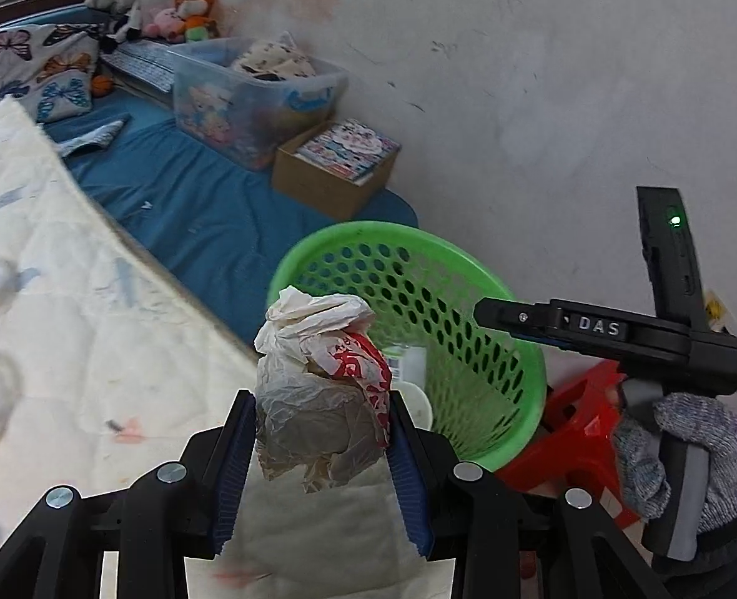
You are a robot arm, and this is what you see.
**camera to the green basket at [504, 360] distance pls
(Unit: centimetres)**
About 39.1 cm from the camera.

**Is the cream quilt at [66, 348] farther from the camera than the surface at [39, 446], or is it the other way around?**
Farther: the cream quilt at [66, 348]

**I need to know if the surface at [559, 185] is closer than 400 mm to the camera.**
No

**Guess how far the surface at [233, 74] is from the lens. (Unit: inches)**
Maybe 28.0 in.

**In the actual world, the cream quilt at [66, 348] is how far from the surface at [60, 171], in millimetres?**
roughly 213 mm

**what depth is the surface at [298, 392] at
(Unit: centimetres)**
About 11.2 cm from the camera.

